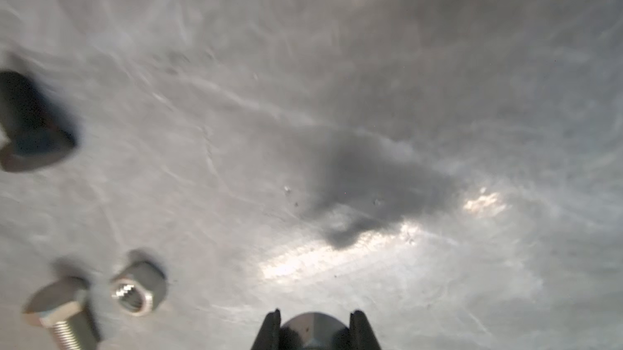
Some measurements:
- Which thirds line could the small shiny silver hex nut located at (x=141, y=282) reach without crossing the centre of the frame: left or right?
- Left.
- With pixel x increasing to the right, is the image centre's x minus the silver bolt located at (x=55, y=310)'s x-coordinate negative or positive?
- Positive.
